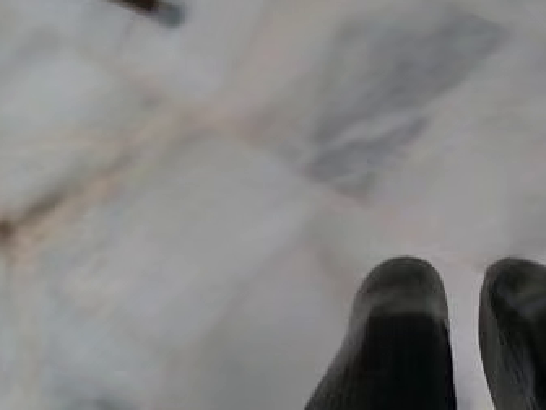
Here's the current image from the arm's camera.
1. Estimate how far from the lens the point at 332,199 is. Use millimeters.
698 millimeters
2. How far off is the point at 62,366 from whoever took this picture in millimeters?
721 millimeters
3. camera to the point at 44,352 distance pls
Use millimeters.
732 millimeters
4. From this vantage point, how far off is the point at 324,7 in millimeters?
790 millimeters
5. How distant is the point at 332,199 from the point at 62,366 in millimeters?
334 millimeters
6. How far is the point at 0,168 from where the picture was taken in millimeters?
833 millimeters
